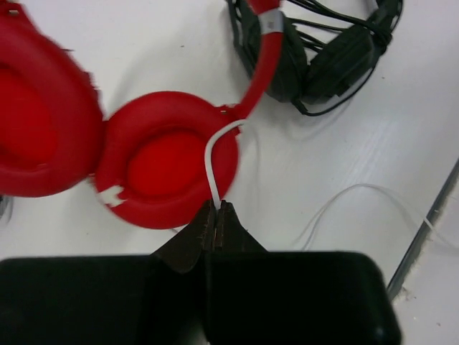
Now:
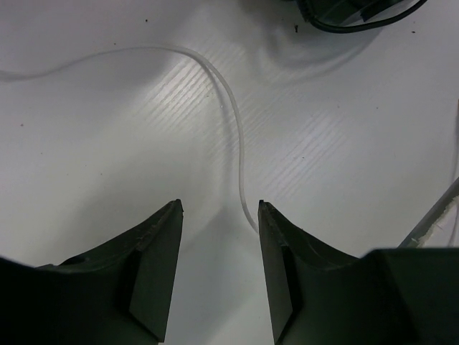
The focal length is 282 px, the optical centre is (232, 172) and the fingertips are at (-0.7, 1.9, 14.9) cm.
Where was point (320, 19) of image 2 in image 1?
[310, 111]
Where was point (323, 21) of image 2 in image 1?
[311, 111]
